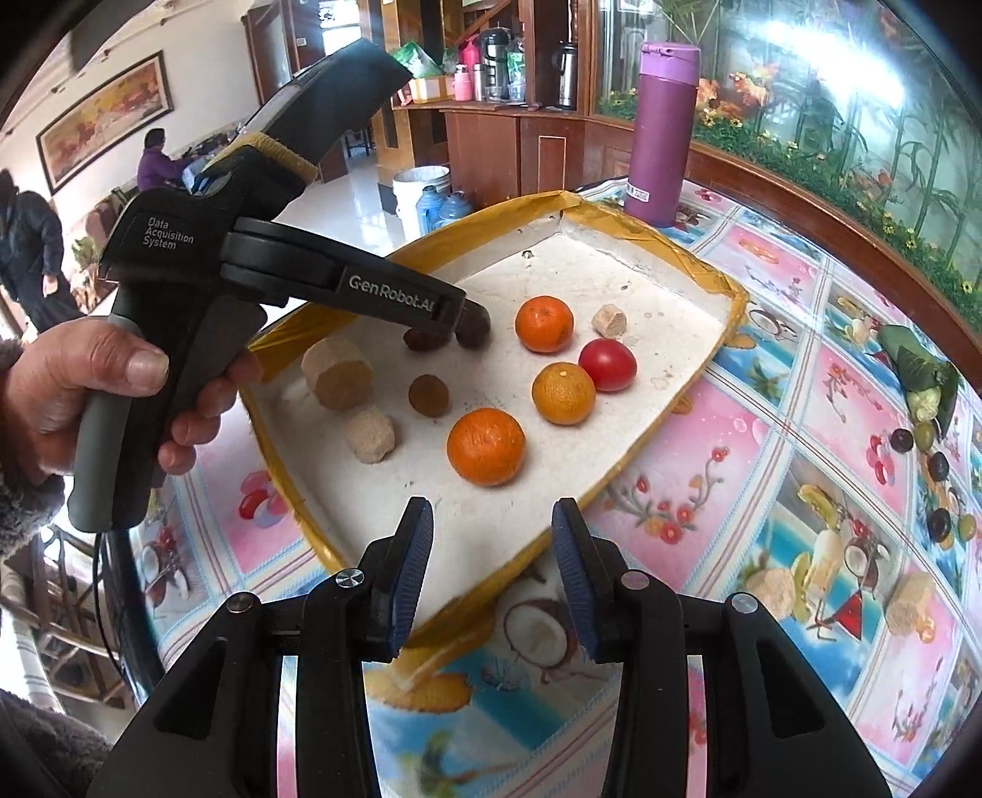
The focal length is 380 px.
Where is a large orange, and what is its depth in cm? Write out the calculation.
Pixel: (485, 446)
Edges: (451, 429), (523, 465)
Apparent size = √((523 − 451)² + (465 − 429)²) = 80 px
Physical size ≈ 3.6 cm
Depth = focal length × physical size ÷ apparent size = 380 × 3.6 ÷ 80 = 17.1 cm
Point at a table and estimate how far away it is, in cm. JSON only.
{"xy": [798, 381], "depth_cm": 21.3}
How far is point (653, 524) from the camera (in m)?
0.163
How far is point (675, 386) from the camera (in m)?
0.209
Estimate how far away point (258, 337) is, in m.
0.198
